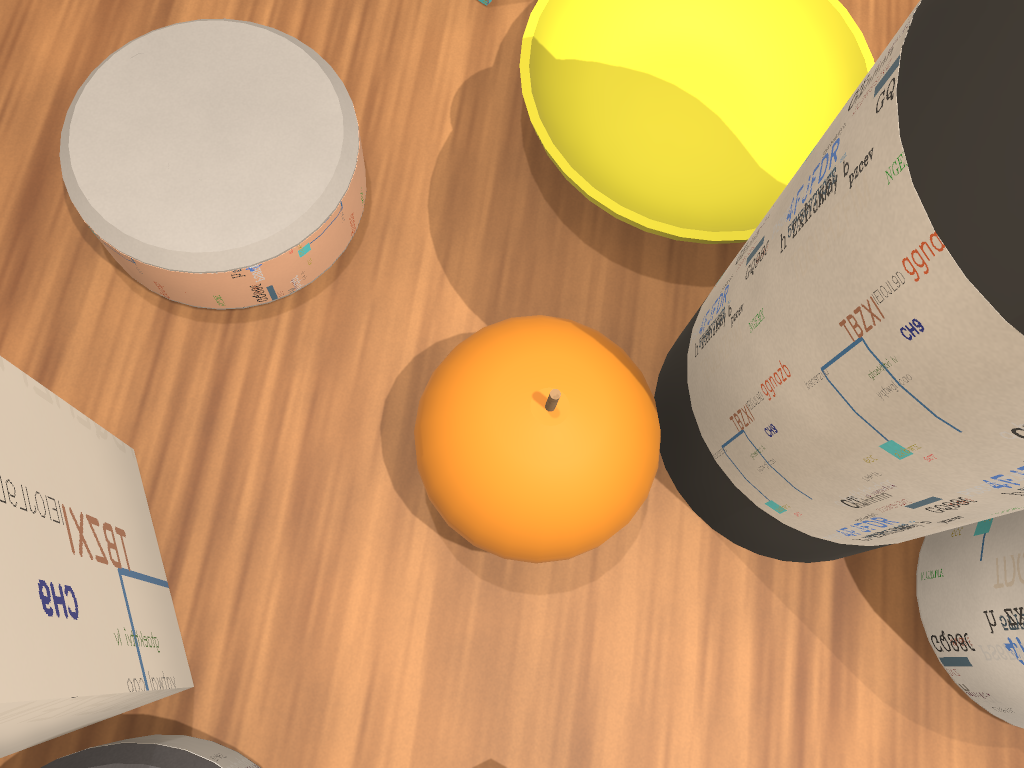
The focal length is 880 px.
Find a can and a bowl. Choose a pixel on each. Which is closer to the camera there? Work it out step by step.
Can: pixel (216, 162), depth ≈ 25.1 cm
Bowl: pixel (687, 103), depth ≈ 30.6 cm
Comparison: 25.1 < 30.6
Closer: can
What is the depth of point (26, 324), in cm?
26.8
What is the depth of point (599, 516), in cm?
21.4
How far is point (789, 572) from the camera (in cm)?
26.3
